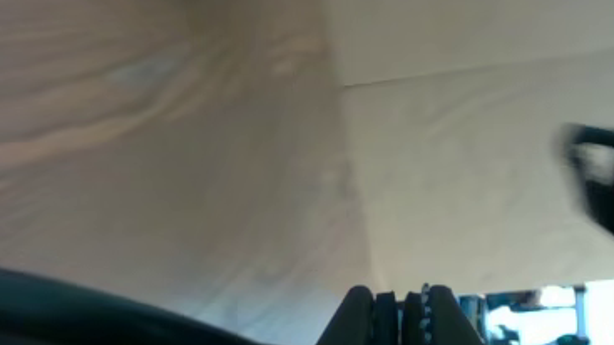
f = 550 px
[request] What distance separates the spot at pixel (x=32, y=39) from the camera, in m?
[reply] 0.355 m
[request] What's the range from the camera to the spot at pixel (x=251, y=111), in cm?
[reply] 61.9 cm
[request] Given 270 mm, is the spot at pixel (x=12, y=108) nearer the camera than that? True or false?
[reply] false
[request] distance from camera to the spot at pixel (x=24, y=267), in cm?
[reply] 34.1 cm
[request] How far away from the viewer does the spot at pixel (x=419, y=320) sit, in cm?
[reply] 8.2 cm
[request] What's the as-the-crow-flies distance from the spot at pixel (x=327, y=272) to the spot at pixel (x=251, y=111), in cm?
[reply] 29.0 cm
